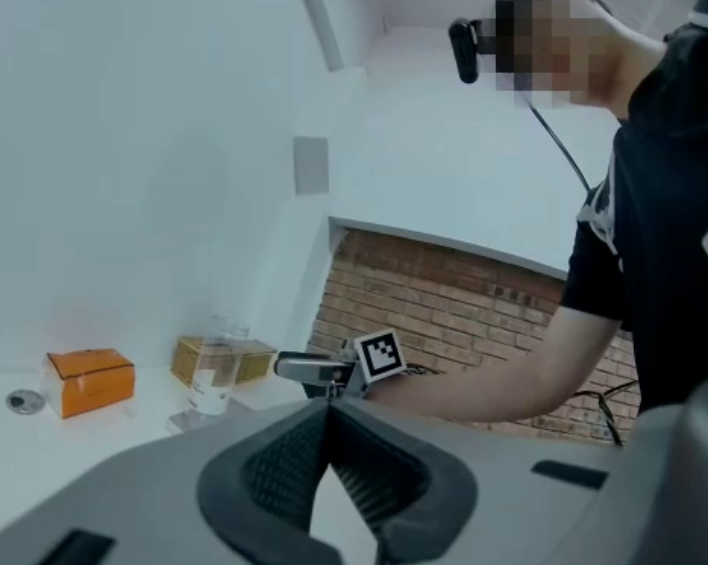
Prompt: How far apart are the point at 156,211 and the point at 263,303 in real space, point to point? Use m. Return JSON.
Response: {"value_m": 0.504}

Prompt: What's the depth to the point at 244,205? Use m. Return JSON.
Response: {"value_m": 0.647}

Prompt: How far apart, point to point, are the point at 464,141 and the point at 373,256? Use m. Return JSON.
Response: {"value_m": 0.638}

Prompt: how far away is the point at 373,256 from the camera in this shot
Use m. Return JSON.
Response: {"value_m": 0.991}

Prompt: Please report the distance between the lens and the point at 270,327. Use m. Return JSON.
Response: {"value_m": 0.796}

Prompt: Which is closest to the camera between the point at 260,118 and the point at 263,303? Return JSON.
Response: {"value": "point at 260,118"}

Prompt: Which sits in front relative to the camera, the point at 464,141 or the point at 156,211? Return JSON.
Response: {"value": "point at 156,211"}

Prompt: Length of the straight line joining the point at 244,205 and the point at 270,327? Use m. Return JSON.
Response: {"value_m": 0.441}

